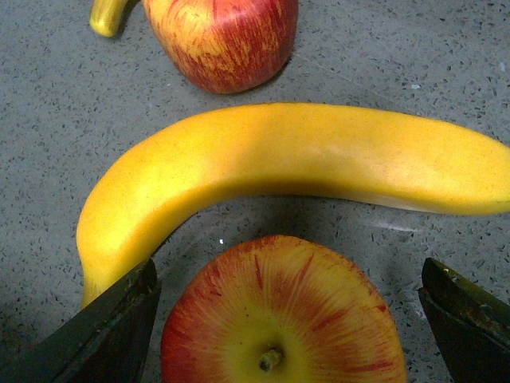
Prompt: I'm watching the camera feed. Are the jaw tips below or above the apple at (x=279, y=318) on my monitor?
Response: Above.

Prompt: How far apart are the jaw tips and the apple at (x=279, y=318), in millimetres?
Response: About 28 millimetres.

